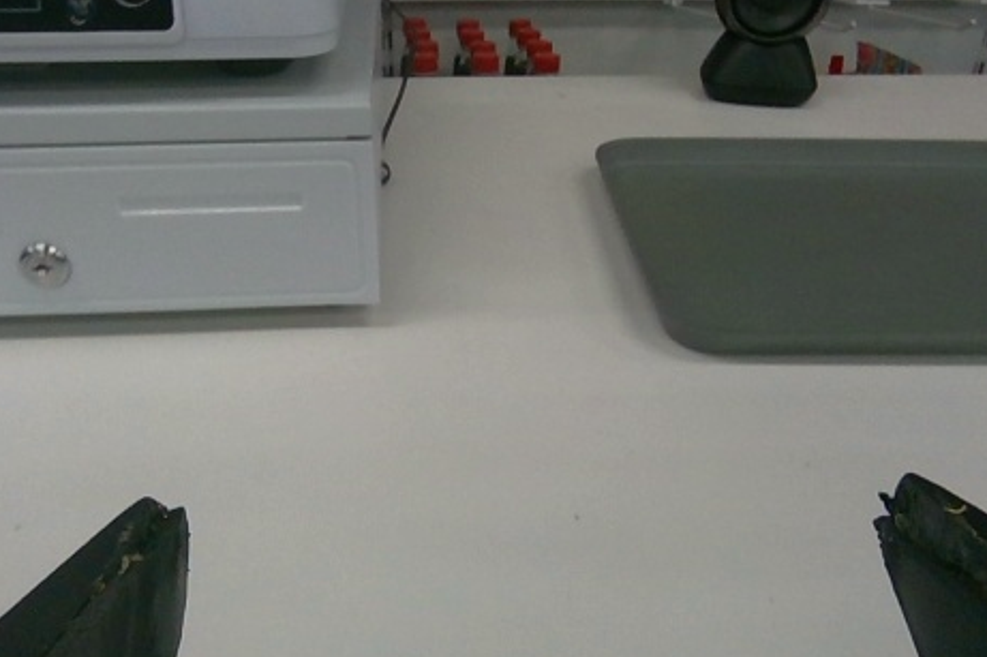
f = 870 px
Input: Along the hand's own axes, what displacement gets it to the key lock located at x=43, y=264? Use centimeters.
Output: Move the gripper 19.1 centimeters to the left, 10.7 centimeters down and 27.9 centimeters forward.
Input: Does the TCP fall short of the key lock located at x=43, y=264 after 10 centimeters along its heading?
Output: yes
